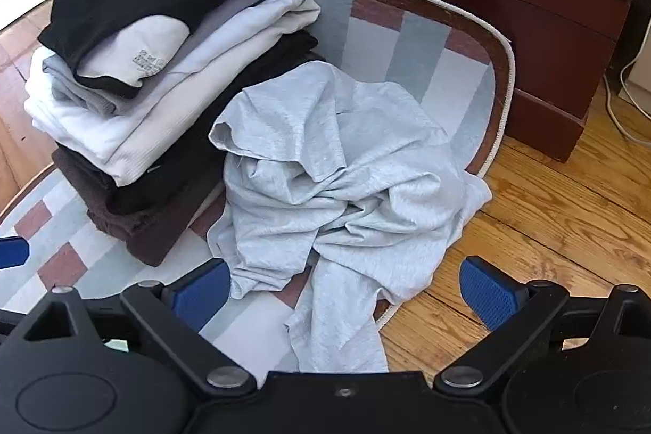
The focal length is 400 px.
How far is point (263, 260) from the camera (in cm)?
39.9
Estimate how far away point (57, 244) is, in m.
0.454
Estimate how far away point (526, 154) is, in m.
0.555
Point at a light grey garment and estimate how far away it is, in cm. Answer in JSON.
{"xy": [339, 176], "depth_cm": 37.6}
